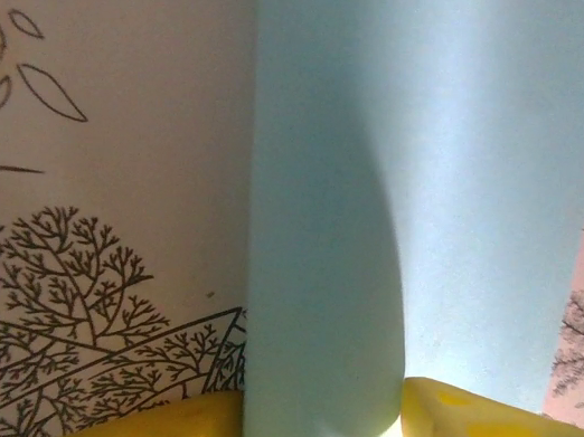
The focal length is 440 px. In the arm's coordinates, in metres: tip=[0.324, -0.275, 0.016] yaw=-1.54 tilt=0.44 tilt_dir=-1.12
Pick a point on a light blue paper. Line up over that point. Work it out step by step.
Light blue paper: at (453, 197)
Where the gripper would land: (319, 401)
Error right in the image ≈ 0.032 m
Error up in the image ≈ 0.041 m
Image right, in the arm's axes = (cos(yaw), sin(yaw)) = (cos(-1.54), sin(-1.54)) = (0.031, -1.000)
Image up, in the arm's axes = (-sin(yaw), cos(yaw)) = (1.000, 0.031)
Move = error right * image right + error up * image up = 0.032 * (0.031, -1.000) + 0.041 * (1.000, 0.031) = (0.042, -0.031) m
Target = tip + move = (0.324, -0.275) + (0.042, -0.031) = (0.366, -0.306) m
Distance to move = sqrt(0.042^2 + (-0.031)^2) = 0.052 m
Lined up before moving (within 0.02 m)? 0.052 >= 0.02, so no
